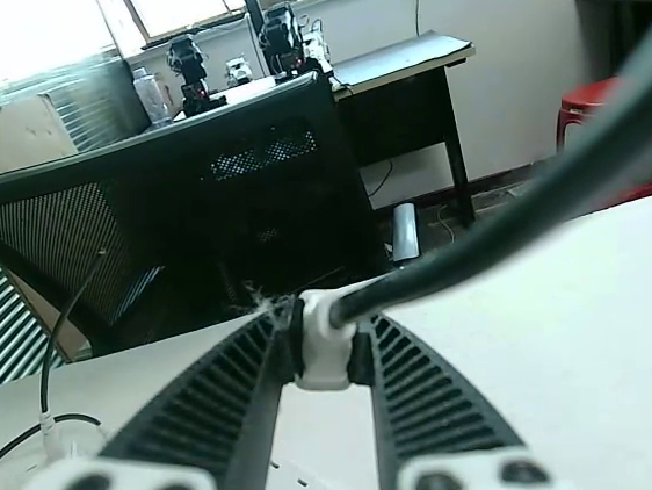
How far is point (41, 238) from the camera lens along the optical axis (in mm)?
621

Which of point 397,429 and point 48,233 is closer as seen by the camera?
point 397,429

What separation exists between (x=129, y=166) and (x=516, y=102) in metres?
1.71

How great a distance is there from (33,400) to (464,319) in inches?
15.50

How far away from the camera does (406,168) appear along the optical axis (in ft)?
6.56

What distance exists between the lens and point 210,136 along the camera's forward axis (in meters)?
0.50

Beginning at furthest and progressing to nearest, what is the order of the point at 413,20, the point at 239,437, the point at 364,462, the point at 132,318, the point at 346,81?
1. the point at 413,20
2. the point at 346,81
3. the point at 132,318
4. the point at 364,462
5. the point at 239,437

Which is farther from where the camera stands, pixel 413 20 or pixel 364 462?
pixel 413 20

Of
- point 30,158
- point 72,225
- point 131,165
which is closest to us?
point 131,165

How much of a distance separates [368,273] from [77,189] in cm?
34.0

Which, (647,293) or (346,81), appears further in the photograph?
(346,81)

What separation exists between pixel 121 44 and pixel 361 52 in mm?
851

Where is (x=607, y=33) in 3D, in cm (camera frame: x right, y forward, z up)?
(99.0, 179.5, 74.5)

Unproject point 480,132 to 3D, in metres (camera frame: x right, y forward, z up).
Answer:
(0.590, 1.963, 0.426)

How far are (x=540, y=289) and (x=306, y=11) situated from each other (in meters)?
1.61

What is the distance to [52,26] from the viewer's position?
5.162 ft

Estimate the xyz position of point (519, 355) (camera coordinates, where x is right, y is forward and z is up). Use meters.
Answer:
(0.130, 0.348, -0.074)

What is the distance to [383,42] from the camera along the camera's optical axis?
71.23 inches

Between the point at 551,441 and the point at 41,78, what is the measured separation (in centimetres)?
159.3

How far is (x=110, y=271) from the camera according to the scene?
0.65 meters

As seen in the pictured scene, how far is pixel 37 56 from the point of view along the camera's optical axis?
58.09 inches

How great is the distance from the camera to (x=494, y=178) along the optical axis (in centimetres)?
203.8

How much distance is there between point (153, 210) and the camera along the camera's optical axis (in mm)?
579
